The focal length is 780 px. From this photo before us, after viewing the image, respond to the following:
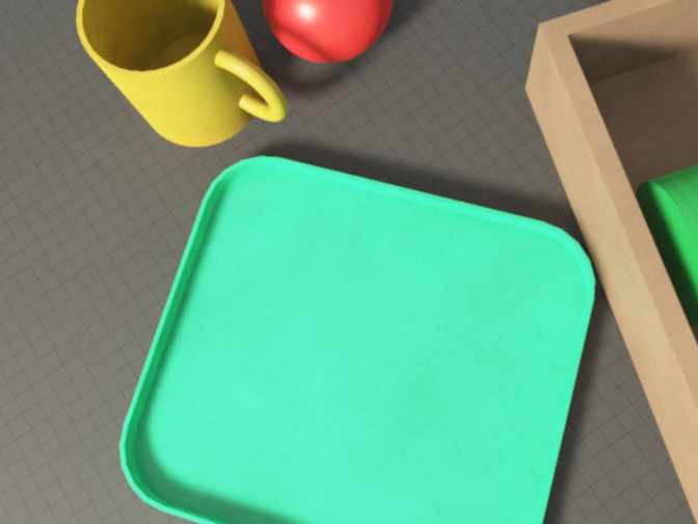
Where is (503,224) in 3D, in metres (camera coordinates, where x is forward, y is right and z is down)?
(0.461, 0.092, -0.023)

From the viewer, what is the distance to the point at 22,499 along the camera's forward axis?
458mm

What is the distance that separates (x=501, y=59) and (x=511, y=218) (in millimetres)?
111

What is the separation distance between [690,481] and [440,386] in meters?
0.138

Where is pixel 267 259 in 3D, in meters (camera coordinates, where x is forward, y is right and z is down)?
(0.473, -0.049, -0.002)

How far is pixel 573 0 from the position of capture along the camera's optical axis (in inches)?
19.48

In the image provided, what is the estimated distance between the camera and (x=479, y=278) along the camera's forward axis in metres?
0.454

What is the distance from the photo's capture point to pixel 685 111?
0.464 metres

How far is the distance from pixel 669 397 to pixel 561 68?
17.8 cm

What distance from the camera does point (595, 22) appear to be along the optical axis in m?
0.408

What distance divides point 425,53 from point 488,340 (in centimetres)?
18.9

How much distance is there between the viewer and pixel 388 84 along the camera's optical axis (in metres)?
0.495

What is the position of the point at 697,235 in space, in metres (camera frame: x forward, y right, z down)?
(0.365, 0.165, -0.013)

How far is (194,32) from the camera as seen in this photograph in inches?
20.30

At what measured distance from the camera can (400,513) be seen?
1.402 ft

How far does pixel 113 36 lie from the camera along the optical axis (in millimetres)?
464
